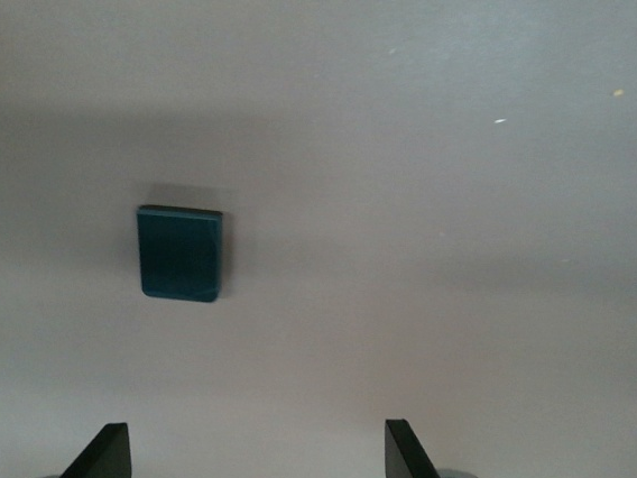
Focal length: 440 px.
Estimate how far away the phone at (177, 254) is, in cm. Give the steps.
Real size ≈ 7.2 cm
Opposite edges: (139, 254), (222, 254)
Size in the image = 222 - 139 = 83 px
Depth = focal length * real size / size in the image = 440 * 7.2 / 83 = 38.2 cm
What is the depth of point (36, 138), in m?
0.361
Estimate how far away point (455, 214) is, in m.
0.362
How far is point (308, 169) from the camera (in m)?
0.356
